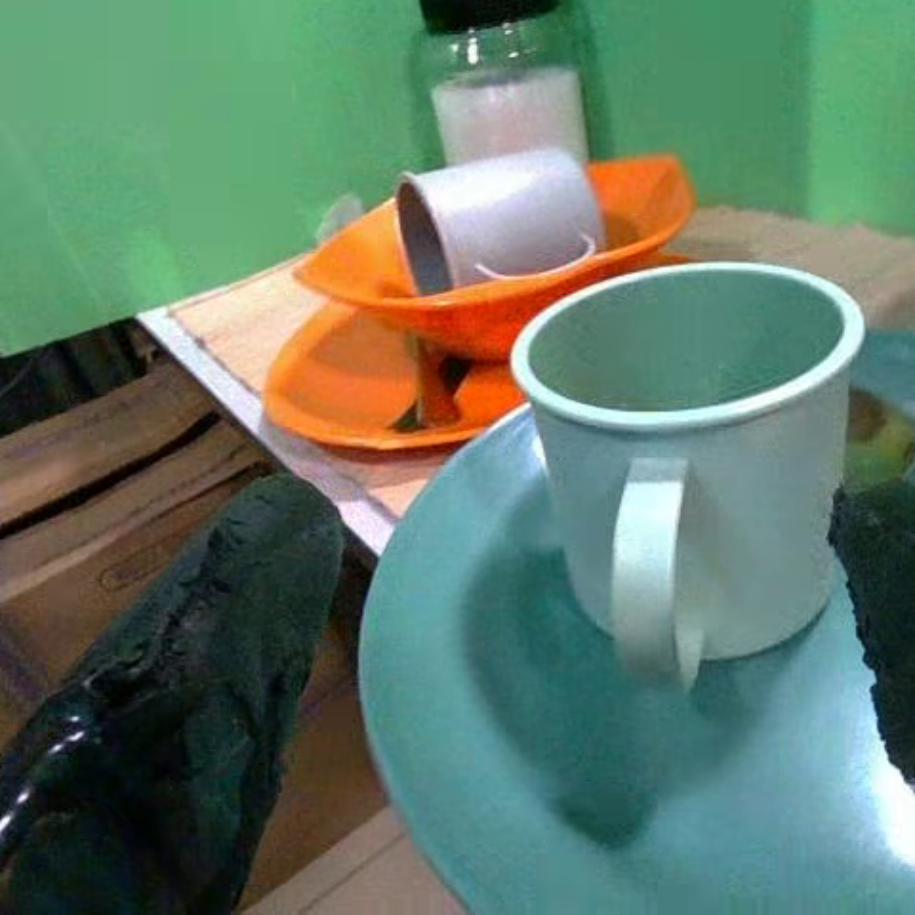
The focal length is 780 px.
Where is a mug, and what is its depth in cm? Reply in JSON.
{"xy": [691, 467], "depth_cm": 15.7}
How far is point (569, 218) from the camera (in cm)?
33.6
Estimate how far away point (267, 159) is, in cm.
53.8
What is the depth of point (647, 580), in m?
0.151
